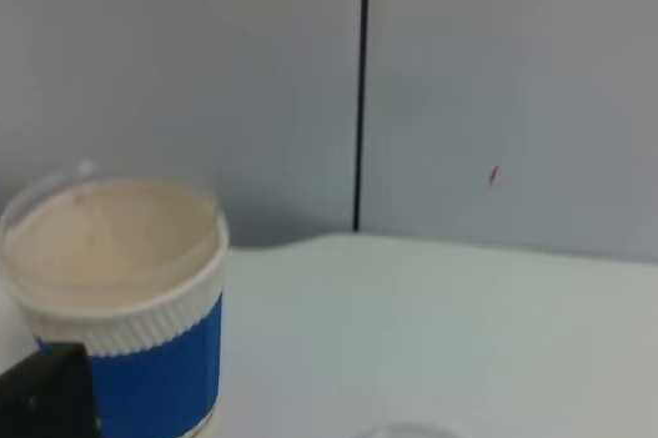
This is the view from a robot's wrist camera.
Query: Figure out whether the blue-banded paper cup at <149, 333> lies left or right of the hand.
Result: left
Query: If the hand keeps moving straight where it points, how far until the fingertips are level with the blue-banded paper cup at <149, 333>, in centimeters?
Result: 13.9
